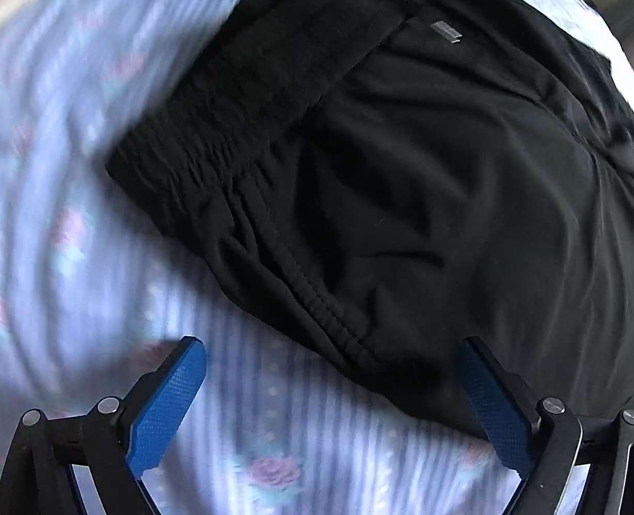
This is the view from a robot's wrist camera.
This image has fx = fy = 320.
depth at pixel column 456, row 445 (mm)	119
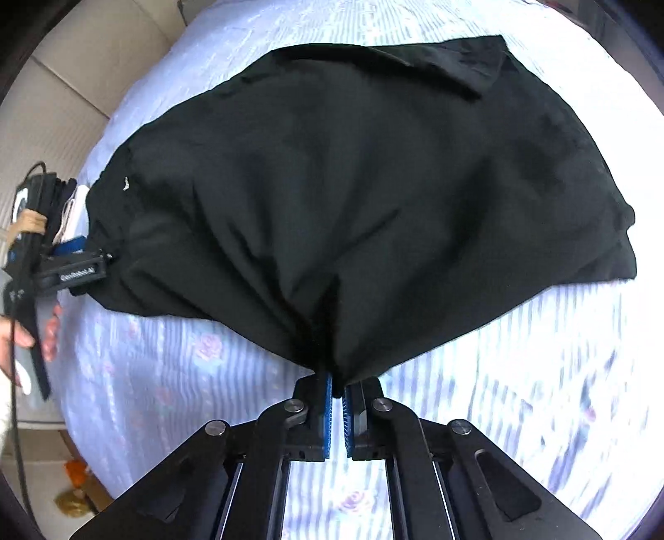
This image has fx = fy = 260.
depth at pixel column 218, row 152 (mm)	151
